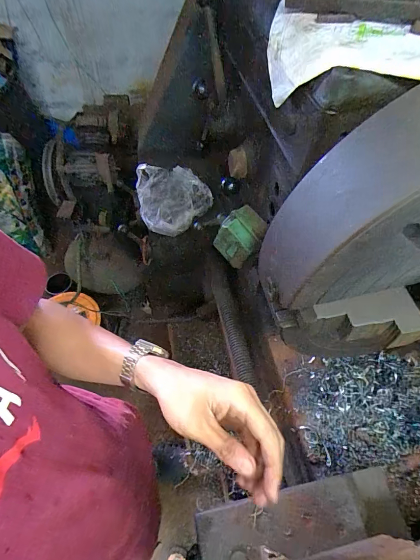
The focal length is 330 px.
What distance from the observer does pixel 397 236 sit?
321mm

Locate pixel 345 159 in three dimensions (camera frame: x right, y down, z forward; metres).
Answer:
(0.136, -0.120, 0.329)

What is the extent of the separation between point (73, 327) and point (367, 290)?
0.36 metres

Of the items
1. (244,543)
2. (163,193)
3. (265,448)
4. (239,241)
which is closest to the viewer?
(265,448)

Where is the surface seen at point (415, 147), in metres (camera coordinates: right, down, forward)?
(0.181, -0.117, 0.289)

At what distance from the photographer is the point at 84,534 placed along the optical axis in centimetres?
33.7

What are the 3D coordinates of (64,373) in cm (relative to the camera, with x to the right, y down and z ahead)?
(-17.6, 11.3, 39.7)

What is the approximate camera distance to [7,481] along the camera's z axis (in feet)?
0.88

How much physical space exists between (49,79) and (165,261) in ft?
3.99

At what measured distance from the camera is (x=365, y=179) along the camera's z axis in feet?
1.02

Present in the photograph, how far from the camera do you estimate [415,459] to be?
0.60 meters

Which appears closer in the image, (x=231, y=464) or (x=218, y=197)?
(x=231, y=464)

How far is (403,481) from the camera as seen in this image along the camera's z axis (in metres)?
0.57

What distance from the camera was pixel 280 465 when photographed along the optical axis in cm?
26.2

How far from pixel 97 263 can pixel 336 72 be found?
1064mm

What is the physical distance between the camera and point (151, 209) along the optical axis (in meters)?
0.87

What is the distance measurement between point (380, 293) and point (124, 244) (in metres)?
0.96

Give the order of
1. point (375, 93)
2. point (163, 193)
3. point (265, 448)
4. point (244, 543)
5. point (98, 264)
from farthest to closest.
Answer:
point (98, 264), point (163, 193), point (244, 543), point (375, 93), point (265, 448)

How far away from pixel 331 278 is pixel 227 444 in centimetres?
20.2

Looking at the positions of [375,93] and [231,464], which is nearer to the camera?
[231,464]

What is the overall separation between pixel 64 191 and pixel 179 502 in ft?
3.84

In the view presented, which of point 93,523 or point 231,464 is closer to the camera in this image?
point 231,464

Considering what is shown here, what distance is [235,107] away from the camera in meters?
0.61
